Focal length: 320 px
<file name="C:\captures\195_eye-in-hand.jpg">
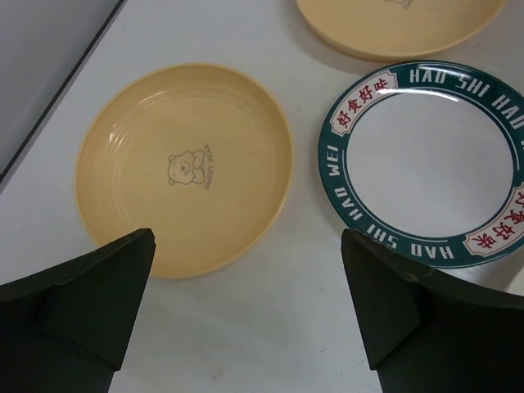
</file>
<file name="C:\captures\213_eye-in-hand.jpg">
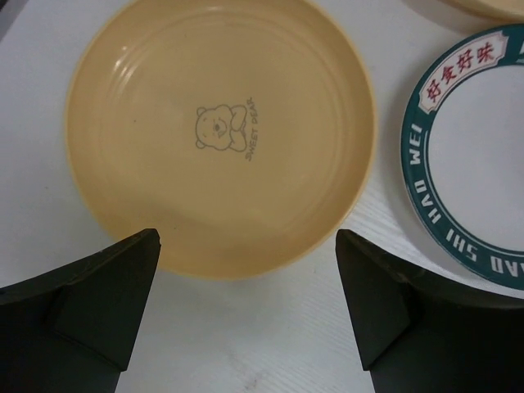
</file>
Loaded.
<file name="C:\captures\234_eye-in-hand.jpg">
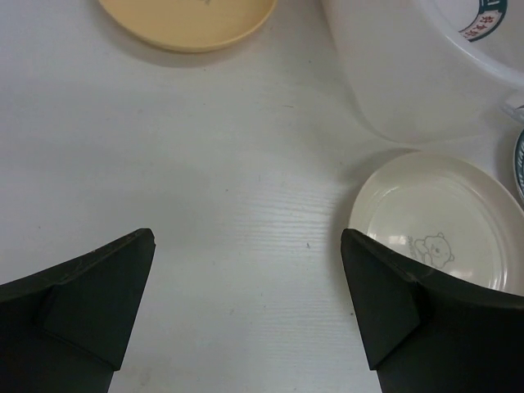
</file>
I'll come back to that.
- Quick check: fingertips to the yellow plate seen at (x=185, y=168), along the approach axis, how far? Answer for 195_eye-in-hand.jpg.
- Something like 132 mm.
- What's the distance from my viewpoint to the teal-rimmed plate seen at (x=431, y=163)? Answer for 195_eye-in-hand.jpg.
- 270 mm or so.
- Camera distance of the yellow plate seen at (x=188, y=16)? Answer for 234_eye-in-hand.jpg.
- Approximately 342 mm.
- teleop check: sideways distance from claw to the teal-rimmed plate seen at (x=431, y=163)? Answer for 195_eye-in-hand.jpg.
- That's 148 mm right.
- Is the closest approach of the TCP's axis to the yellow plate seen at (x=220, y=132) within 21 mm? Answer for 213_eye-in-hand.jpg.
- no
